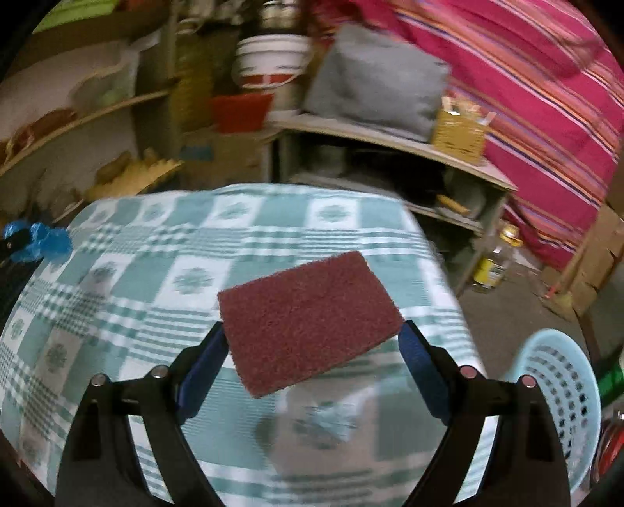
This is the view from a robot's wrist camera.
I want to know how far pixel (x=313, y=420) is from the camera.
15.5cm
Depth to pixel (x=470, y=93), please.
62.3cm
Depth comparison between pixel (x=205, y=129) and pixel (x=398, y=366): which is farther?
pixel (x=205, y=129)
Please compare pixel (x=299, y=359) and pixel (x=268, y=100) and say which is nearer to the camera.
pixel (x=299, y=359)
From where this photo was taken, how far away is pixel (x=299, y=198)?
39.6cm
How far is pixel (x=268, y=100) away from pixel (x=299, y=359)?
77.7cm
